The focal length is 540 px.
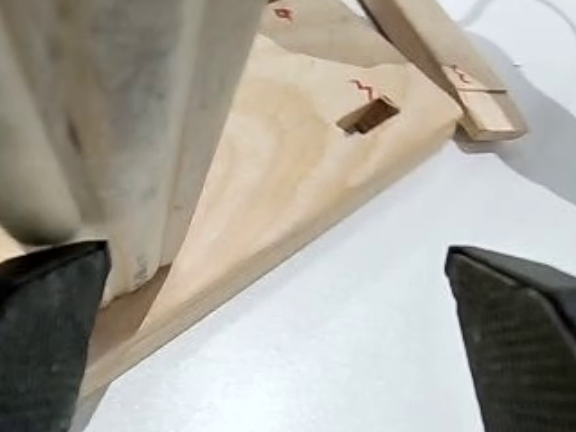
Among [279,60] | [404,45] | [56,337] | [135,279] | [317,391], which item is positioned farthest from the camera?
[404,45]

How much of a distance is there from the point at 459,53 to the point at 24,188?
0.897ft

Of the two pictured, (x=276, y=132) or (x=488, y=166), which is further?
(x=488, y=166)

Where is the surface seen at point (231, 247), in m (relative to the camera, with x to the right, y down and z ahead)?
(-0.020, 0.011, 0.190)

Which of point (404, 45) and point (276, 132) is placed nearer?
point (276, 132)

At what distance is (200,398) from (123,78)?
0.471 ft

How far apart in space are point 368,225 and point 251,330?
0.250ft

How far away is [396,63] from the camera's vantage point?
0.27 m

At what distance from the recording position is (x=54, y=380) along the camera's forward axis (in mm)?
76

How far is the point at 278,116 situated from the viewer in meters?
0.23

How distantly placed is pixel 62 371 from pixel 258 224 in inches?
4.89

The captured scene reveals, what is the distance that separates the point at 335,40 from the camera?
0.27 m

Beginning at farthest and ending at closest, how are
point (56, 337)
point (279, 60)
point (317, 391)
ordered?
point (279, 60) > point (317, 391) > point (56, 337)

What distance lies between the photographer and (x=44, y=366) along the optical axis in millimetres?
73

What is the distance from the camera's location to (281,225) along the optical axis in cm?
20.1

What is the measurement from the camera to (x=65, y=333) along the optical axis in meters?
0.08

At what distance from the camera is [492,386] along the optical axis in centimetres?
8.1

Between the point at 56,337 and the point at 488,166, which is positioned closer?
the point at 56,337

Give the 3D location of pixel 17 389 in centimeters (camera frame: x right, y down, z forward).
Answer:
(-3.3, 2.1, 6.5)

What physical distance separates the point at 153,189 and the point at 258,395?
0.12 m

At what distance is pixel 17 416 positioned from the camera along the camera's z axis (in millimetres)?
65

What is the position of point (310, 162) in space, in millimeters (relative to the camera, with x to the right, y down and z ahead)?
(9, -21, 221)
